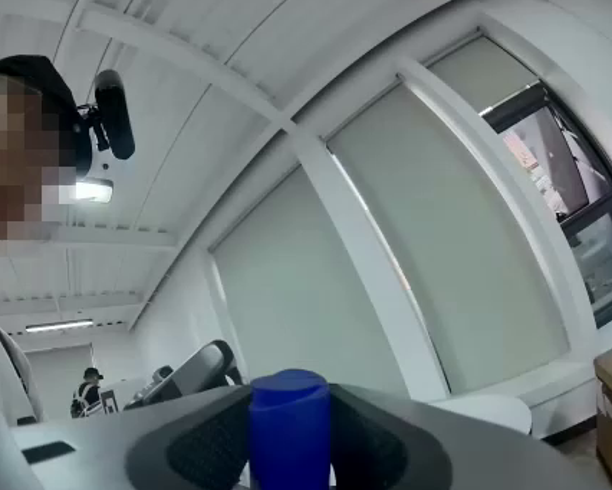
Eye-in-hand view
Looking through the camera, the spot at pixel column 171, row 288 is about 2.67 meters away.
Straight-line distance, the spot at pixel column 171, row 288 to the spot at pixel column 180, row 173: 1.70 meters.
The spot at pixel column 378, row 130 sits 1.53 meters from the camera.
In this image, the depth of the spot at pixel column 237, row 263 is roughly 2.19 meters.
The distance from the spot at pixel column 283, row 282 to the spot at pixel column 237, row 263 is 0.64 meters.
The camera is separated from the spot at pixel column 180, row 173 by 1.78 meters.
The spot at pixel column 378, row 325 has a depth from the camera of 1.37 meters.
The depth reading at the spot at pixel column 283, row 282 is 1.84 meters.
